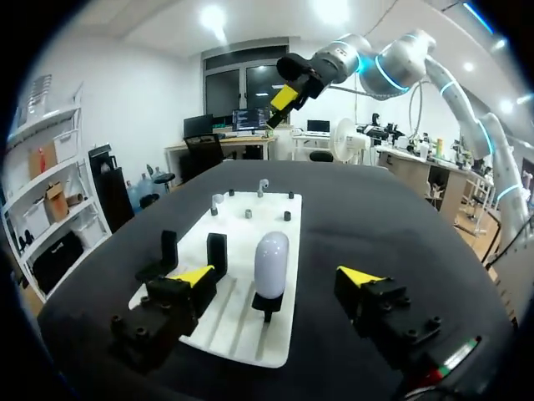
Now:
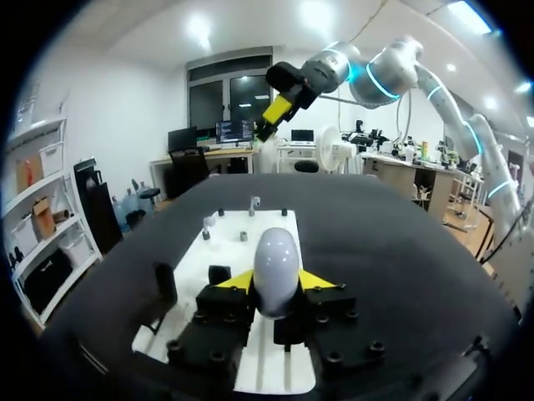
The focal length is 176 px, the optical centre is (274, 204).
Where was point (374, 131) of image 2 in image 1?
[389, 125]
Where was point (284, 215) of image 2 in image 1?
[290, 197]
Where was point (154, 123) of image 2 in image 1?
[170, 110]
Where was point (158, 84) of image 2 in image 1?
[174, 73]
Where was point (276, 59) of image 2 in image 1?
[292, 50]
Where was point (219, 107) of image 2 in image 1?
[236, 95]
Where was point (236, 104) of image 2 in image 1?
[253, 92]
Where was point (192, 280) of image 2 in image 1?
[195, 250]
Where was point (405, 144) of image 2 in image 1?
[421, 140]
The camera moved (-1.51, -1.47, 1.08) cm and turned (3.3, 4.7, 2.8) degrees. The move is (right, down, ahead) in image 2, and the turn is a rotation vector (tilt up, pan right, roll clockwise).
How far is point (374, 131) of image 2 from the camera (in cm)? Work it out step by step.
In image 1: (389, 125)
Lens distortion: too large to triangulate
Depth: about 144.1 cm
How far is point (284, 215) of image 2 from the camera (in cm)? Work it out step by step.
In image 1: (290, 197)
Lens distortion: small
With the camera's turn undone = (290, 197) rotated by (-3.3, -4.7, -2.8) degrees = (275, 207)
Parallax in x = 275 - 284 = -9 px, too small to triangulate
Depth: about 32.1 cm
